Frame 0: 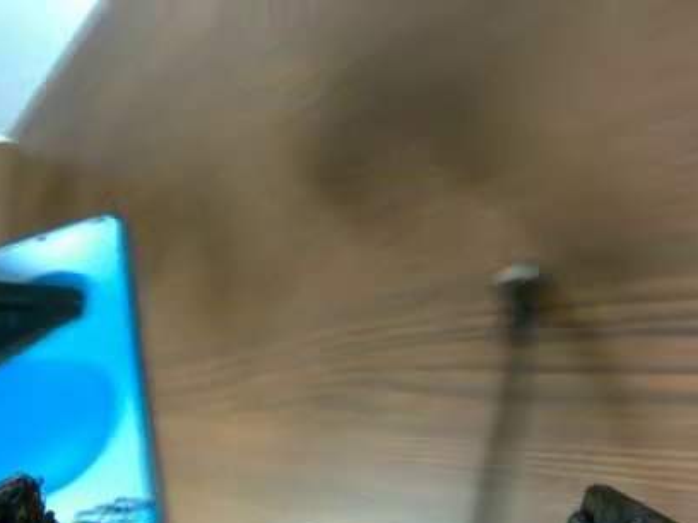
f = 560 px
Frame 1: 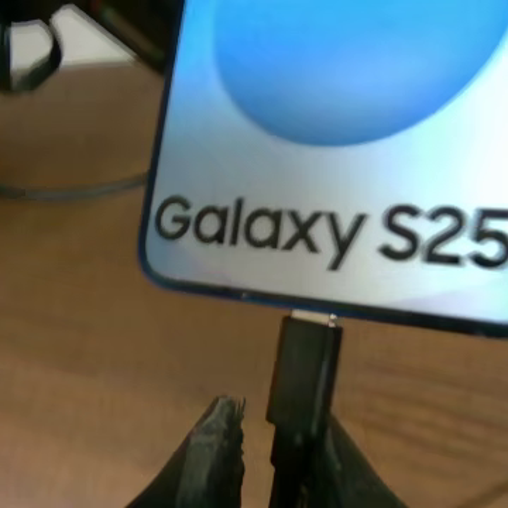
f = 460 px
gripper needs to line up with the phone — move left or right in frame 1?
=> right
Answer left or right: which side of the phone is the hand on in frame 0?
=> right
